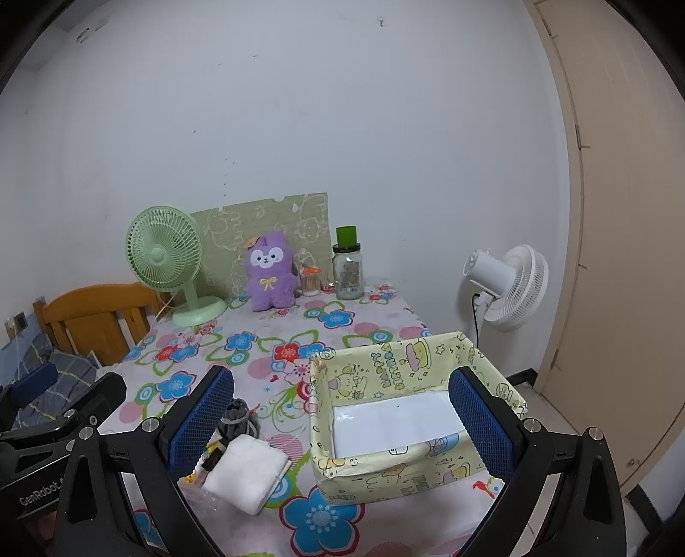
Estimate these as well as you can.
If the image is split into two equal columns numbered 0 and 1 from the left, which holds the white floor fan, column 0 or column 1?
a: column 1
b: column 0
a
Which arrow key, right or left, moves a cursor on this image from the purple plush toy toward the white floor fan?
a: left
b: right
b
Which would you need a bigger bag to carry, the white towel at pixel (x=251, y=468) or the purple plush toy?
a: the white towel
b: the purple plush toy
b
